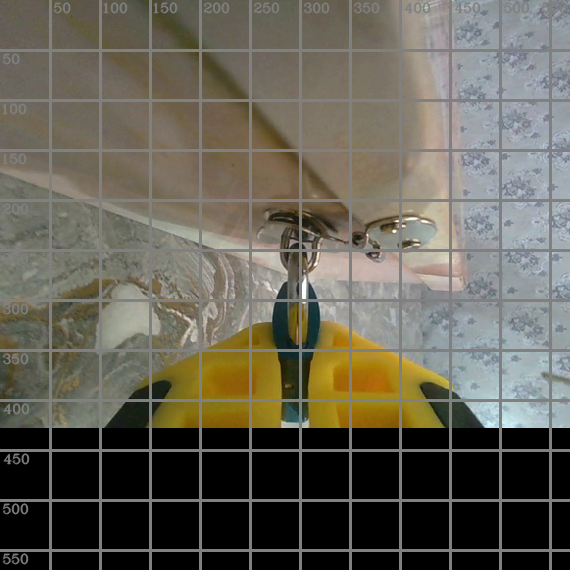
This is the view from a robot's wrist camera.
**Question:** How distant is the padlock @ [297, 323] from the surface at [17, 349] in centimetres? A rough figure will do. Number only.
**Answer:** 6

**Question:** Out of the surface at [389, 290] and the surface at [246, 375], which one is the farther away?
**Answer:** surface at [389, 290]

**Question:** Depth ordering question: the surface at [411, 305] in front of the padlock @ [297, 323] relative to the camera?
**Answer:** nope

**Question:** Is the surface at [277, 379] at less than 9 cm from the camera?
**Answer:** yep

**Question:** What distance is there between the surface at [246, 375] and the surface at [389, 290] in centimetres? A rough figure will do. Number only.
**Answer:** 36

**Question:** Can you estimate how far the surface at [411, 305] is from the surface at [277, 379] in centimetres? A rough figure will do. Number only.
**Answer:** 50

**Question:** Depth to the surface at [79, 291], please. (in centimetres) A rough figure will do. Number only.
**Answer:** 9

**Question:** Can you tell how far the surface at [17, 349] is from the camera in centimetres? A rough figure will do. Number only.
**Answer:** 8

